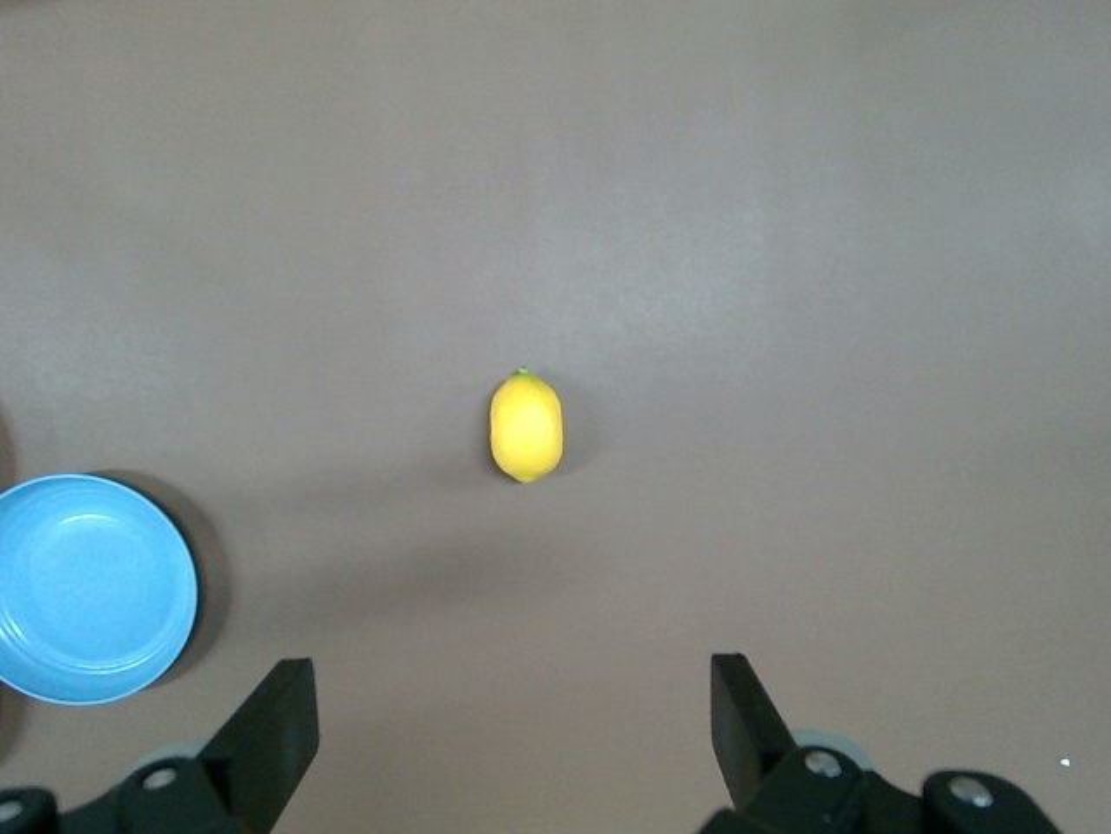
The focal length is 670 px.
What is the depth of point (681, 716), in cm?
60.9
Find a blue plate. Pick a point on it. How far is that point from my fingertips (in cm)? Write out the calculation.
Where the fingertips would meet: at (515, 664), depth ≈ 16.4 cm
Blue plate: at (98, 574), depth ≈ 56.6 cm
Forward = object depth - fingertip depth = 56.6 - 16.4 = 40.2 cm
Right of the fingertips ≈ -38.2 cm
Down from the fingertips ≈ 7.2 cm
Straight-line distance = sqrt(forward^2 + right^2 + down^2) = sqrt(40.2^2 + (-38.2)^2 + 7.2^2) = 55.9 cm
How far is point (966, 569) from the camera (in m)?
0.605
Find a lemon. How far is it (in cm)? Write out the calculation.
Pixel: (526, 416)
Edges: (525, 369), (525, 482)
Size in pixels = 482 - 369 = 113 px
Physical size ≈ 9.1 cm
Distance = focal length * physical size / size in pixels = 670 * 9.1 / 113 = 54.0 cm
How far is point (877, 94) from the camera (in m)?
0.566
